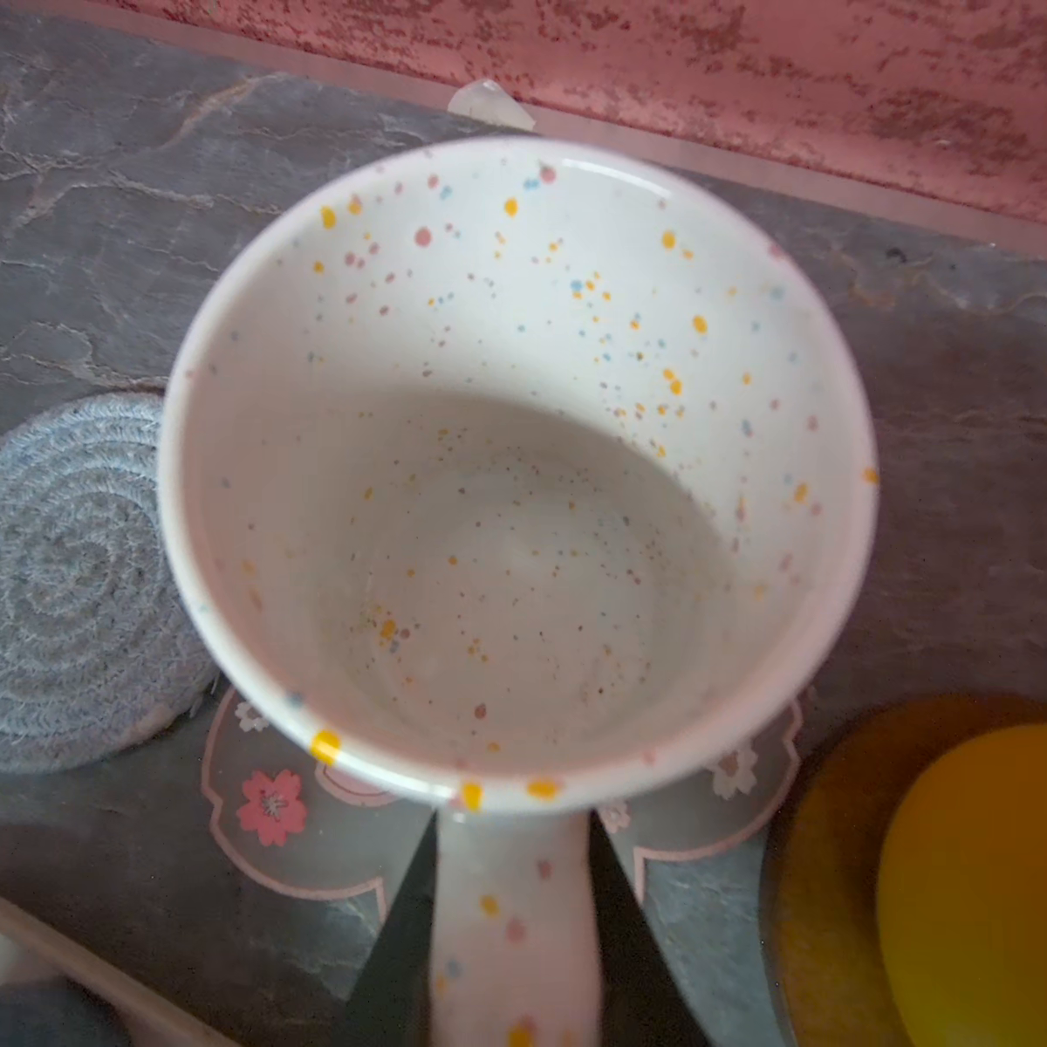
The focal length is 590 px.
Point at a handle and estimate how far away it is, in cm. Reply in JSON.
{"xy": [516, 947], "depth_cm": 6.0}
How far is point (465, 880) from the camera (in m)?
0.065
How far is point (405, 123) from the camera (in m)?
0.224
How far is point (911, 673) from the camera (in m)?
0.157
